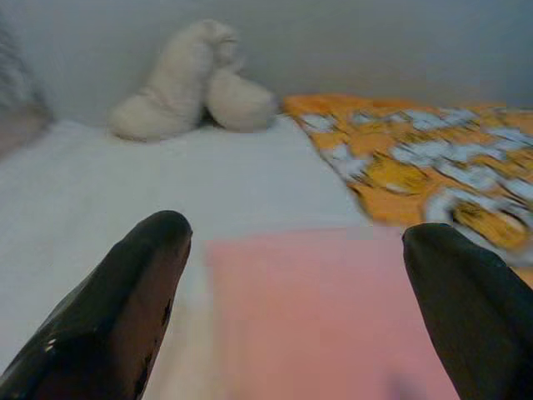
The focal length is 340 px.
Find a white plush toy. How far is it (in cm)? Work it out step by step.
Position in the image: (193, 77)
Opposite edges: (184, 30), (194, 127)
Size in pixels = sqrt((194 - 184)^2 + (127 - 30)^2) = 98 px
Real size: about 25.0 cm
Depth = focal length * real size / size in pixels = 340 * 25.0 / 98 = 86.7 cm
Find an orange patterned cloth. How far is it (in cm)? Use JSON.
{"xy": [417, 164], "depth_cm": 67.8}
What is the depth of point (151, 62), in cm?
98.8
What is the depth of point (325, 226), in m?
0.52
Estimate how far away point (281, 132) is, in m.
0.90
